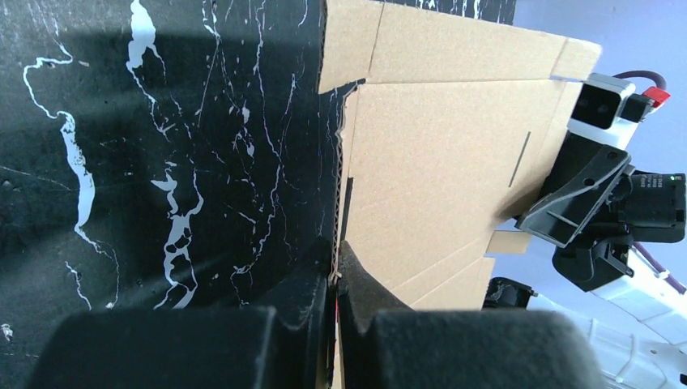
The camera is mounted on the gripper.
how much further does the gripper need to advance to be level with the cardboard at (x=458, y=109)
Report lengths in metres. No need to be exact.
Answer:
That'd be 0.08 metres.
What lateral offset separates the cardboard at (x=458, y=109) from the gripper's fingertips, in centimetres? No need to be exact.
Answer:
7 centimetres to the right, approximately.
